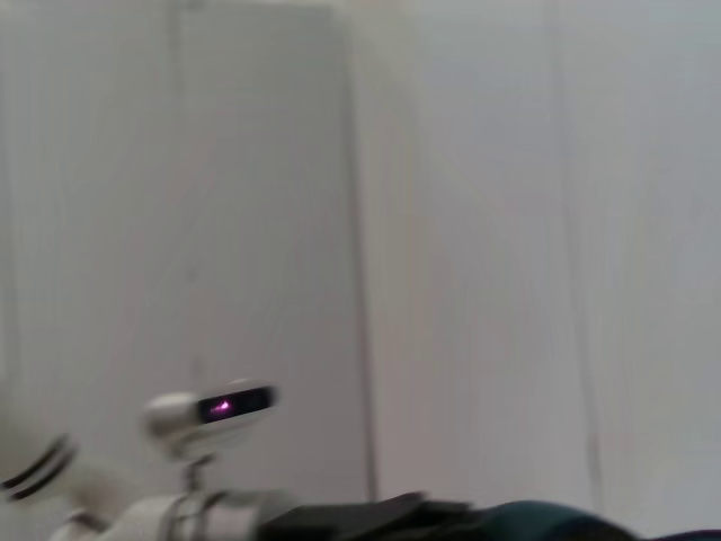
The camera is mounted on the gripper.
(1) Please tell me the depth of the spot at x=612, y=120 as seen from the camera.
[A] 1.5 meters
[B] 6.9 meters
[C] 0.7 meters
[D] 3.3 meters
Solution: C
(2) Please tell me the depth of the spot at x=322, y=302 as seen from the camera.
[A] 1.3 meters
[B] 0.1 meters
[C] 0.6 meters
[D] 0.3 meters
Solution: A
(3) Please tell me the depth of the spot at x=642, y=124 as seen from the camera.
[A] 0.2 meters
[B] 0.7 meters
[C] 0.4 meters
Solution: B
(4) Please tell me the depth of the spot at x=660, y=322 as seen from the camera.
[A] 0.4 meters
[B] 2.3 meters
[C] 1.3 meters
[D] 0.7 meters
Solution: D
(5) Please tell me the depth of the spot at x=270, y=292 as seen from the camera.
[A] 1.3 meters
[B] 2.5 meters
[C] 0.3 meters
[D] 0.7 meters
Solution: A
(6) Please tell me the depth of the spot at x=327, y=378 as seen from the camera.
[A] 5.8 meters
[B] 1.3 meters
[C] 2.8 meters
[D] 12.3 meters
Solution: B
(7) Checking: how far is the spot at x=282, y=466 from my camera right now?
[A] 0.9 meters
[B] 1.3 meters
[C] 1.8 meters
[D] 2.5 meters
Solution: B
(8) How far is the spot at x=327, y=378 to the spot at x=642, y=124?
[A] 0.8 meters
[B] 1.4 meters
[C] 0.4 meters
[D] 0.2 meters
Solution: A
